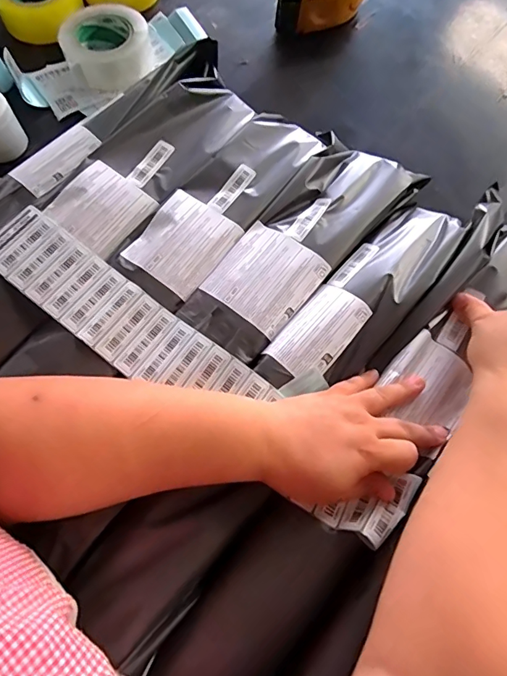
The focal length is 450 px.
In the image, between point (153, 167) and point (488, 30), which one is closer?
point (153, 167)

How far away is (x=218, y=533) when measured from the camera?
1.218 feet

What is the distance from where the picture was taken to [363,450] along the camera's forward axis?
1.177 ft

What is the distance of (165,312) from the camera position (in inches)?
17.12

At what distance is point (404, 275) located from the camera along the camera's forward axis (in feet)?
1.47

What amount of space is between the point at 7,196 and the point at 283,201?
0.29 meters

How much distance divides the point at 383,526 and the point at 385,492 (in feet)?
0.09

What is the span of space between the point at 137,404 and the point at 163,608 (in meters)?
0.16

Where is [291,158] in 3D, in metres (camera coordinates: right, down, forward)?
(0.044, -0.205, 0.507)

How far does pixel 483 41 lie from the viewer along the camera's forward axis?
2.235 feet

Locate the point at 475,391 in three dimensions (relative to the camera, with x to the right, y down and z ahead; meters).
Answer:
(0.173, 0.041, 0.359)

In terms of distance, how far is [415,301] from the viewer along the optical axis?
440 millimetres

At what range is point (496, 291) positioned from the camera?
460 mm

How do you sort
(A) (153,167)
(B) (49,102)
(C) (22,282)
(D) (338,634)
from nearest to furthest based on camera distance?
(D) (338,634)
(C) (22,282)
(A) (153,167)
(B) (49,102)

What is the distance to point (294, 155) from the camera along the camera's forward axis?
510 mm

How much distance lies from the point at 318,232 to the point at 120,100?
0.29 m

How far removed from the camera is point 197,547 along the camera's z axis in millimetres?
366

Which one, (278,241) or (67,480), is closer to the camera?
(67,480)

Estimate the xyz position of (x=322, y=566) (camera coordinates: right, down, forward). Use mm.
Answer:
(54, 181, 374)

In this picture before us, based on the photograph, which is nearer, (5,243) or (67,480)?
(67,480)

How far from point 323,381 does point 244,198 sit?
21.6 cm

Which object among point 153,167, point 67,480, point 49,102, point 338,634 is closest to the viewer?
point 67,480

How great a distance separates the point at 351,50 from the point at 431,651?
760 mm
